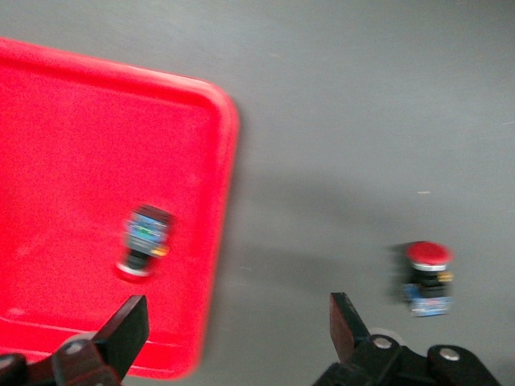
Expressed in the hand's own frame, the displacement to the red tray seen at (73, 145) is 17.5 cm left, 10.0 cm up and 15.3 cm forward.
